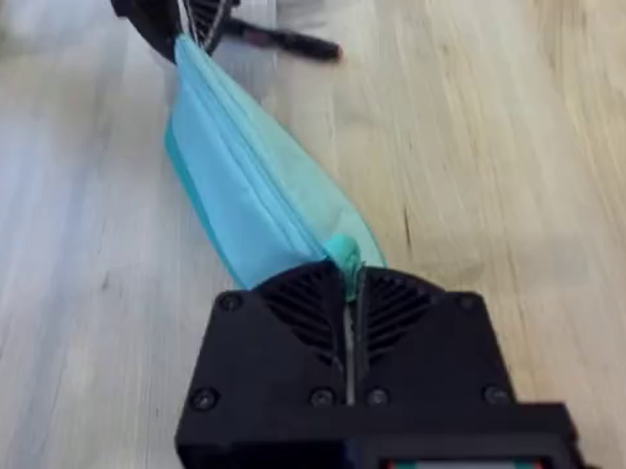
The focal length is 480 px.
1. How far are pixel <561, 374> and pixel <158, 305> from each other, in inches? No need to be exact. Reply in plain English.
A string stretched from pixel <561, 374> to pixel <158, 305> would measure 10 inches.
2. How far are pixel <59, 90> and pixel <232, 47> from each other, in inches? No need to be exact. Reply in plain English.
A string stretched from pixel <59, 90> to pixel <232, 47> would measure 6 inches.
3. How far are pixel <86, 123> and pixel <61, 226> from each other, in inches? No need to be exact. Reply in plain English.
A string stretched from pixel <86, 123> to pixel <61, 226> would measure 4 inches.
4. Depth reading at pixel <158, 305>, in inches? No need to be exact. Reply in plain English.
Pixel <158, 305> appears at a camera distance of 13 inches.
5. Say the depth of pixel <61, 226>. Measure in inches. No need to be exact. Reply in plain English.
In this image, the depth of pixel <61, 226> is roughly 14 inches.
